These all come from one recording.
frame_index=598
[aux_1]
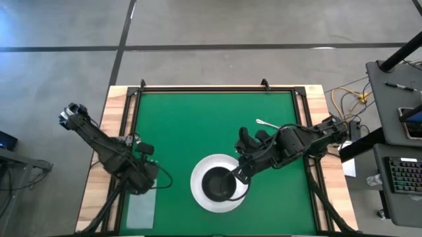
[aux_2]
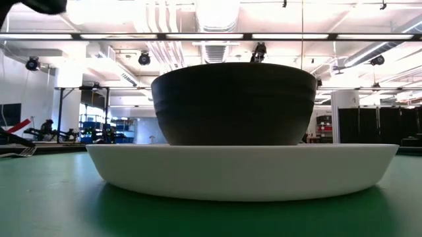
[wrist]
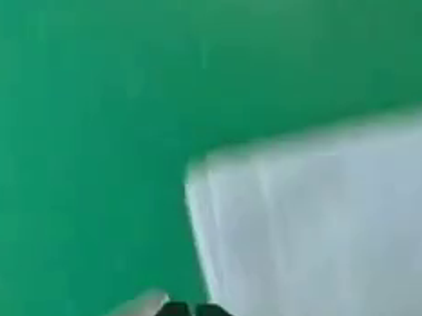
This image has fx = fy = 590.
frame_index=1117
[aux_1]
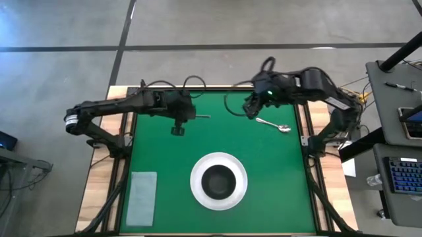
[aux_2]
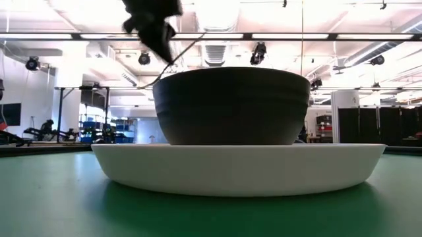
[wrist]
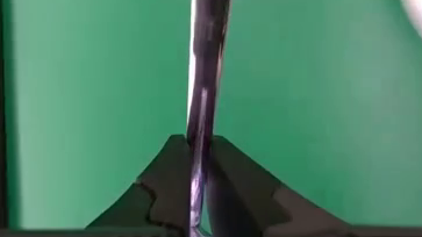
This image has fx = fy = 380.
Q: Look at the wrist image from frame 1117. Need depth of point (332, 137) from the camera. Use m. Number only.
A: 0.330
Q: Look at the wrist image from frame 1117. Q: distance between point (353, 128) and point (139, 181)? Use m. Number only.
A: 0.282
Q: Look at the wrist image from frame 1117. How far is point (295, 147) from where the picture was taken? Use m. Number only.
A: 0.336
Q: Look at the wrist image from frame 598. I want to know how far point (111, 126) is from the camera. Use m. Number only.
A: 0.286
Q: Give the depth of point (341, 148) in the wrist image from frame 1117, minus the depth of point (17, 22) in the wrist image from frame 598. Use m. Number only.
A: 0.051
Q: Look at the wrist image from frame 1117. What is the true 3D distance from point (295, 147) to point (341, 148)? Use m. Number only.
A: 0.035
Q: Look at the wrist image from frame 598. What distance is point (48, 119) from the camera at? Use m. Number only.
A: 0.284
